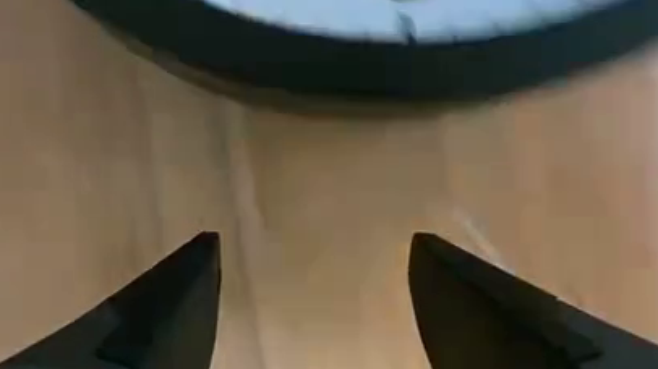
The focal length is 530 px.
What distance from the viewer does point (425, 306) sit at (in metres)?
0.100

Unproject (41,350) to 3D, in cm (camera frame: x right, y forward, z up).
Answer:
(-3.3, 5.8, -1.9)

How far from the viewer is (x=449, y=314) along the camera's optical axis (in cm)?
9.1

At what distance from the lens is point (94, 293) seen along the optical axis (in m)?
0.142

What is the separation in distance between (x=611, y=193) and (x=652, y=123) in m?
0.021

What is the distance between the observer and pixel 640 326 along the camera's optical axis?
14.3 cm

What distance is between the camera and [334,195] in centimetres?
14.5

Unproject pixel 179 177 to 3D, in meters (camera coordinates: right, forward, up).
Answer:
(-0.042, 0.144, 0.002)

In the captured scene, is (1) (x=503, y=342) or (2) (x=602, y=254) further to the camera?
(2) (x=602, y=254)

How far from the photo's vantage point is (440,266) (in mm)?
93

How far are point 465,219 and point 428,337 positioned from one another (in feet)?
0.175

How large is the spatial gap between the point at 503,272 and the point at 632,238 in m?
0.075

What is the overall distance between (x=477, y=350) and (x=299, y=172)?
0.075 m

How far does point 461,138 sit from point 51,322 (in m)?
0.125

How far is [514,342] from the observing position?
2.86 inches

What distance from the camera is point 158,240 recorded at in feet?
0.470

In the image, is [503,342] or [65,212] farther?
[65,212]

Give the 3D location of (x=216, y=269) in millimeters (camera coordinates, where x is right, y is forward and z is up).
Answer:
(-20, 94, -15)

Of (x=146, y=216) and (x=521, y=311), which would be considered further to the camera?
(x=146, y=216)

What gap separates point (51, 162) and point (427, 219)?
0.346ft

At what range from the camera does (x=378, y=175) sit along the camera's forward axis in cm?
14.5
